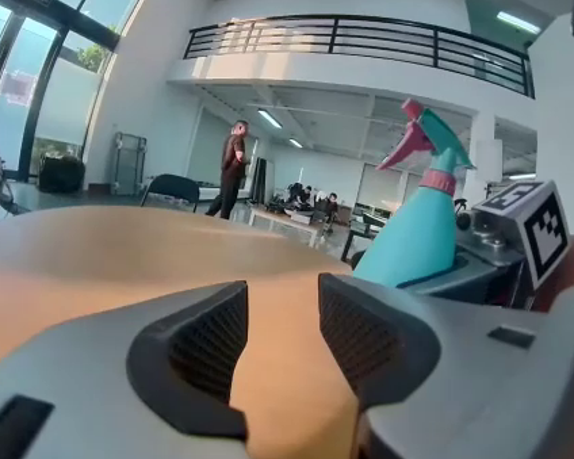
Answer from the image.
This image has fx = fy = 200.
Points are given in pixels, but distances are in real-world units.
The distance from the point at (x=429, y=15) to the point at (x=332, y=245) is four hundred forty-seven centimetres.
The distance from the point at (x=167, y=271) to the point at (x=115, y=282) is ten centimetres.
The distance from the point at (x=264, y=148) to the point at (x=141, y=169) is three hundred sixty-seven centimetres.
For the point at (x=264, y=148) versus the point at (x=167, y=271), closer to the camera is the point at (x=167, y=271).
